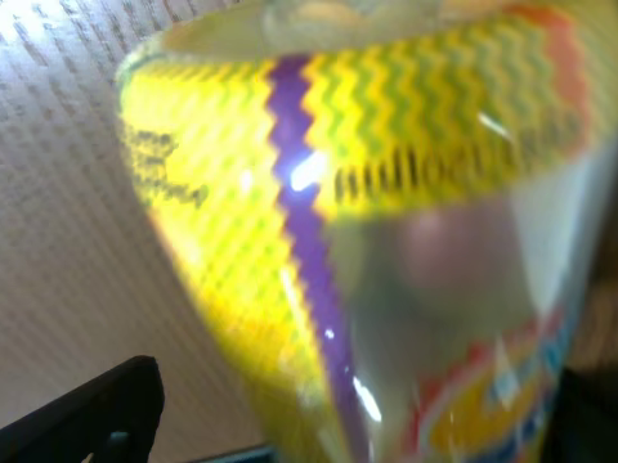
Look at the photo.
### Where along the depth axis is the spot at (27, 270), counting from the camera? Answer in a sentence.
It's 10.6 centimetres away.

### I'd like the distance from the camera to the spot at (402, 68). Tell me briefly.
Approximately 6.8 centimetres.

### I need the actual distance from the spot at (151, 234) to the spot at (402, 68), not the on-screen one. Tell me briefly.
Just about 6.7 centimetres.

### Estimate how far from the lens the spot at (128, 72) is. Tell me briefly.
Close to 7.9 centimetres.

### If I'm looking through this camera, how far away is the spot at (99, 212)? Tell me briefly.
Depth: 9.7 centimetres.

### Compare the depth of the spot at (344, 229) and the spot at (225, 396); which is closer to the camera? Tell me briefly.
The spot at (344, 229), by the look of it.

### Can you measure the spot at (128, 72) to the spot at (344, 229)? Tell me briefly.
approx 4.9 centimetres

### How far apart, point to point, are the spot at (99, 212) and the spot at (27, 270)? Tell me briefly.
Around 2.7 centimetres, point to point.

